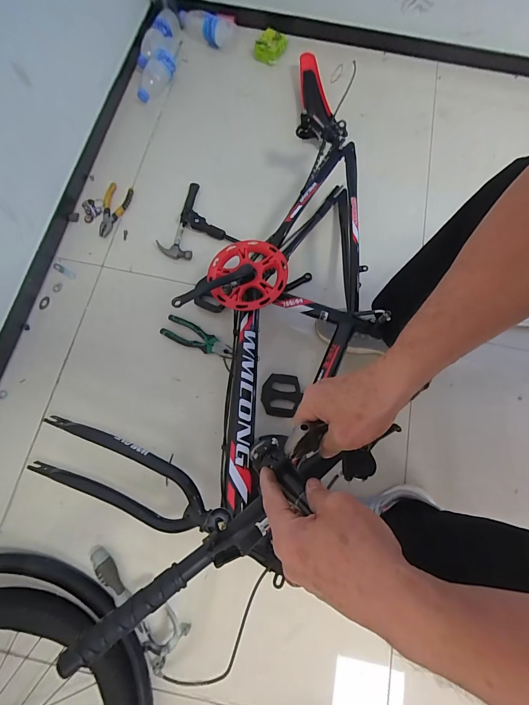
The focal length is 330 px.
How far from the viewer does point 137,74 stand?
0.88 metres

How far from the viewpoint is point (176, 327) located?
2.525ft

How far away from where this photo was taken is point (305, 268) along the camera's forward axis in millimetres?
825

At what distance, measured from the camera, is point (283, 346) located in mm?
823

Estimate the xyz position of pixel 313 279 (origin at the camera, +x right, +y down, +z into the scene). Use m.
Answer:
(0.124, -0.186, 0.830)

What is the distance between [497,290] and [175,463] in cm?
64.7

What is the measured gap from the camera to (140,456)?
59.6 cm

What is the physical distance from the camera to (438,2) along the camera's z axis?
0.95 m

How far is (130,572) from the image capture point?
629 millimetres

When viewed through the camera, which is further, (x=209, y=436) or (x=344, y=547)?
(x=209, y=436)

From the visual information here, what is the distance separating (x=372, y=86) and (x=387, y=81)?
73mm

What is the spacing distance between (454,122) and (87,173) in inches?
45.63

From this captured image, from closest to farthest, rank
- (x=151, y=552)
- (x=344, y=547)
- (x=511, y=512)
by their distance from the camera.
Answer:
(x=344, y=547)
(x=151, y=552)
(x=511, y=512)

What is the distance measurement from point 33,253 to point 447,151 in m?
1.33

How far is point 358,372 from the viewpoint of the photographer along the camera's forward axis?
313 millimetres

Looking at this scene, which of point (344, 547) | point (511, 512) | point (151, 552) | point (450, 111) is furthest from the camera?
point (450, 111)

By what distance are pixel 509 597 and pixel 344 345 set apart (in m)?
0.47

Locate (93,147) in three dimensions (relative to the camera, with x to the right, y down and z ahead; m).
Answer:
(-0.446, -0.535, 0.853)

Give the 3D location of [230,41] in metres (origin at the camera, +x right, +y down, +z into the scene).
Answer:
(-0.096, -0.882, 0.927)

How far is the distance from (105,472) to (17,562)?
199 mm

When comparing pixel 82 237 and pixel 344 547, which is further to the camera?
pixel 82 237

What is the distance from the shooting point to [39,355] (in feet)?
2.40
